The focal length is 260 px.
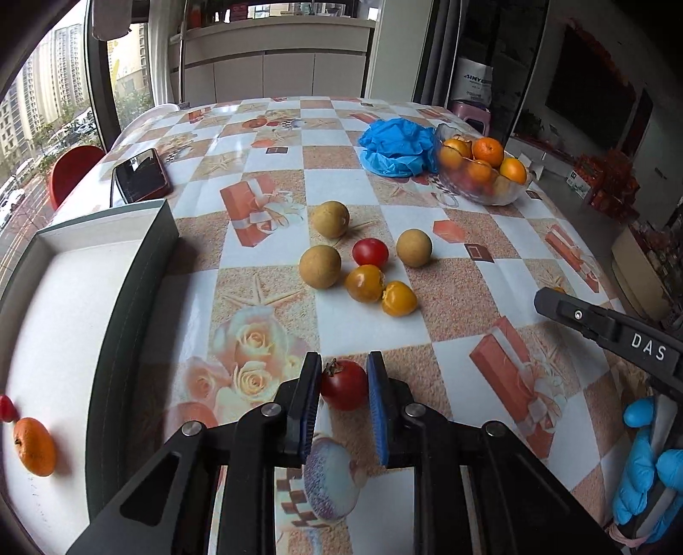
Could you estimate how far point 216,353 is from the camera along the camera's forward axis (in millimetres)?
130

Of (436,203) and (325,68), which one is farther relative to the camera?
(325,68)

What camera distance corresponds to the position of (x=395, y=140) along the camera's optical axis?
0.25 m

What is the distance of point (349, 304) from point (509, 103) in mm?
2416

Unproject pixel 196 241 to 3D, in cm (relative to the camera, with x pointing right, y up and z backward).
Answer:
(-11.3, 3.9, -17.7)

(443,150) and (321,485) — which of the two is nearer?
(321,485)

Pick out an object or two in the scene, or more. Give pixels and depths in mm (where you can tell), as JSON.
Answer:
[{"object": "crumpled blue bag", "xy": [395, 147], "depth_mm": 250}, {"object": "small red fruit", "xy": [7, 408]}, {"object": "red tomato", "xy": [345, 384], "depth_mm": 110}, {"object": "red chair", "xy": [73, 171]}, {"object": "phone", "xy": [141, 175], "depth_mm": 222}]

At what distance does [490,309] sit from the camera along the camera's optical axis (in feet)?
0.55

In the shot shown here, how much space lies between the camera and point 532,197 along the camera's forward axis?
0.925ft

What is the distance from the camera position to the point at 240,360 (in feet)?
0.42

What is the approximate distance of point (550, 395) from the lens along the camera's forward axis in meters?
0.13

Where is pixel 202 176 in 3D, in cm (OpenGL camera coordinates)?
(-15.3, 12.5, -23.4)

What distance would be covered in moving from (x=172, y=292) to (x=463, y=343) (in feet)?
0.62

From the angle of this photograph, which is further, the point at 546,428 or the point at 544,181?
the point at 544,181

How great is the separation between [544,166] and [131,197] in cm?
301.8

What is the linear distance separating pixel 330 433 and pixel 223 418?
0.05 m

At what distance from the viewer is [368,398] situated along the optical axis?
116 millimetres

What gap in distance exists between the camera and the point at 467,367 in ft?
0.46
